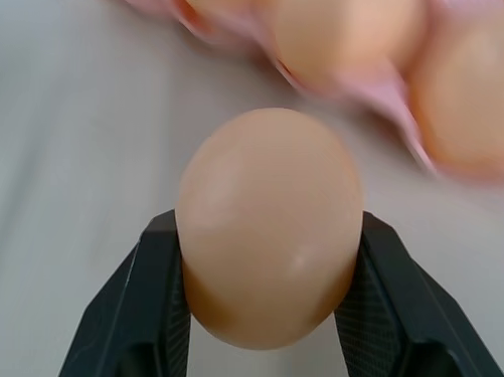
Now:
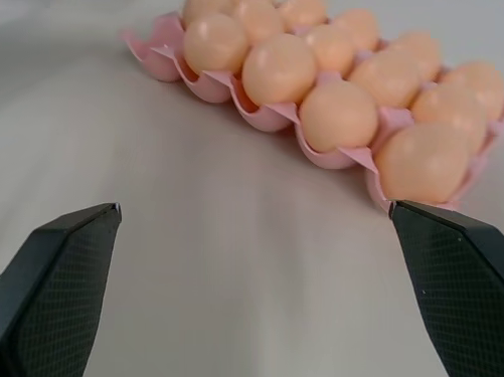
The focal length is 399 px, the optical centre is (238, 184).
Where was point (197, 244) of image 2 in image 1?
hidden
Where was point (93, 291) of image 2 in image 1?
on the gripper
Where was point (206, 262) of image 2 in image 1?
hidden
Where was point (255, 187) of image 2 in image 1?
hidden
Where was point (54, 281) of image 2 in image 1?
on the gripper
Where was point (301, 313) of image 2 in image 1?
out of view
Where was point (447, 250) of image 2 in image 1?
on the gripper
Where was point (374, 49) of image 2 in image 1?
out of view
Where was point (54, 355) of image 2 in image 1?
on the gripper
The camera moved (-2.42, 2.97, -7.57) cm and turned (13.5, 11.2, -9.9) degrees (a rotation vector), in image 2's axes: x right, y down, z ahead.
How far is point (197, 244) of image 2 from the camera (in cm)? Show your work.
Same point in image 1: hidden, so can't triangulate
Estimated depth ~ 18.2 cm
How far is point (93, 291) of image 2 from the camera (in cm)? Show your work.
Same point in image 1: it moves with the camera, so can't triangulate
Estimated depth ~ 8.3 cm
